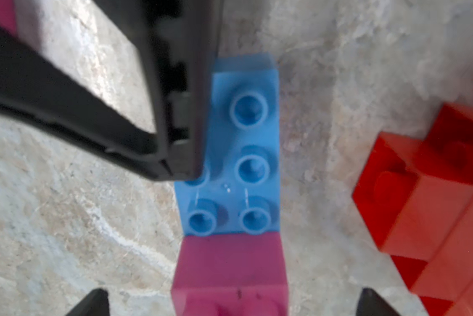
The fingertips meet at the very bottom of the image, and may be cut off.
**Question:** How far should you strafe to line up with the red lego near column 413, row 195? (in cm) Round it.
**Answer:** 6 cm right.

**Question:** How far into the scene is the blue brick near column 231, row 200, counting from the camera? (in cm) Round it.
**Answer:** 9 cm.

**Question:** from the fingertips, is the pink brick near column 231, row 288 under 1 cm away
Yes or no?
**Answer:** No.

**Question:** To point the jaws dead-on at the blue brick near column 231, row 200, how much should they move horizontally and vertically in the end effector's frame? (in cm) Round it.
**Answer:** 0 cm left, then 3 cm up.

